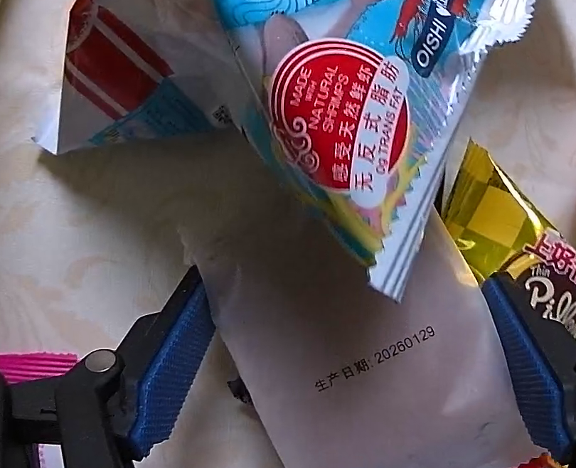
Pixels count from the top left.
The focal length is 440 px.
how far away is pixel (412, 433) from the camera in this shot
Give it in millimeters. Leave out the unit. 98
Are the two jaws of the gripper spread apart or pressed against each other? The two jaws of the gripper are spread apart.
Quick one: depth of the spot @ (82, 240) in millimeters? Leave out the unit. 160
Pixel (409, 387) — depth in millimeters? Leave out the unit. 99
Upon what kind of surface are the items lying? A pale beige, flat surface
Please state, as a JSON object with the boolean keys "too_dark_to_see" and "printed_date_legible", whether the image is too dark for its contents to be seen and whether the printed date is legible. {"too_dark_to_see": false, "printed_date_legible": true}
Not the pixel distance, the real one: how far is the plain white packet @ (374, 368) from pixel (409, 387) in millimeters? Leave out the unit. 10
